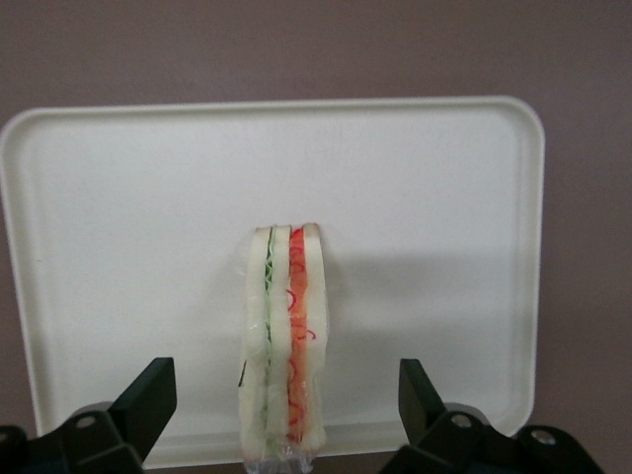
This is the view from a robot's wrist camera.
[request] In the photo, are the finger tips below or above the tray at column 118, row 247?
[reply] below
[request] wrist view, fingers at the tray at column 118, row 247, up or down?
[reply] up
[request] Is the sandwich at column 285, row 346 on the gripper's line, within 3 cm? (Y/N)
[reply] Y
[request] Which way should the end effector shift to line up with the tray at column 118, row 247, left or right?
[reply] left
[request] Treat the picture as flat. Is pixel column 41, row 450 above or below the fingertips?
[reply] below
